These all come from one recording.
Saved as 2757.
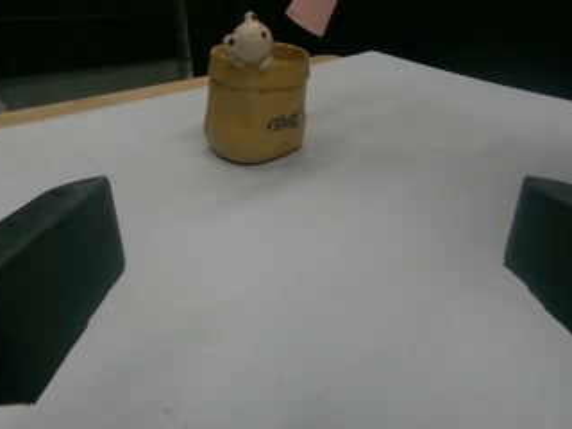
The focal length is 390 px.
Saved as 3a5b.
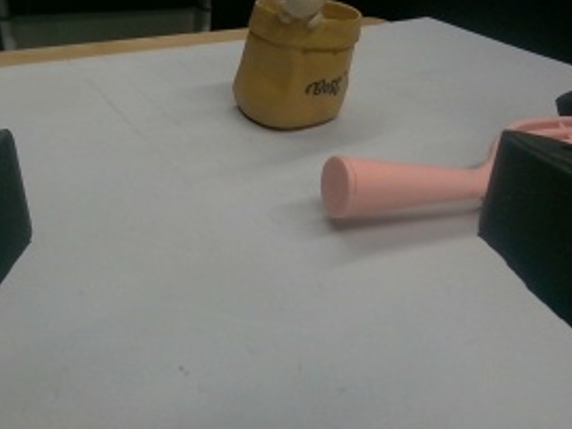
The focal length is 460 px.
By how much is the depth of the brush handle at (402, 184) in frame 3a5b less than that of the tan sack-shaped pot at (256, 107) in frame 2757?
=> 5.4 cm.
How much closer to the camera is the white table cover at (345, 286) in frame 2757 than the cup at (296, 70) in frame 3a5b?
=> 9.7 cm.
